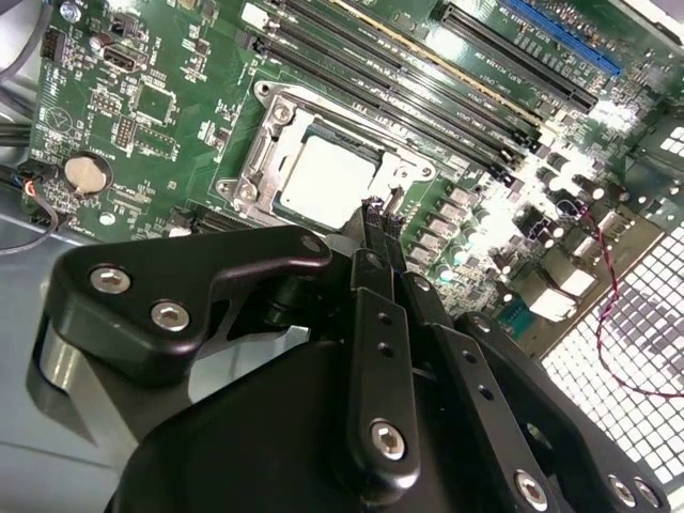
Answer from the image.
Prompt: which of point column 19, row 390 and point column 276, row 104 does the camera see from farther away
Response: Of point column 19, row 390 and point column 276, row 104, the more distant from the viewpoint is point column 276, row 104.

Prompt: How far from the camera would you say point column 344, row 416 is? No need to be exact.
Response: In camera coordinates, point column 344, row 416 has a depth of 7 centimetres.

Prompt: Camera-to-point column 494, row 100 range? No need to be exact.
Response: From the lens, point column 494, row 100 is about 21 centimetres away.

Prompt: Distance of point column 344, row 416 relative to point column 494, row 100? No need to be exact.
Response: The segment joining point column 494, row 100 and point column 344, row 416 has a length of 19 centimetres.

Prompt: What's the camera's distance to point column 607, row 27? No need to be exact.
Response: From the look of it, point column 607, row 27 is 19 centimetres from the camera.

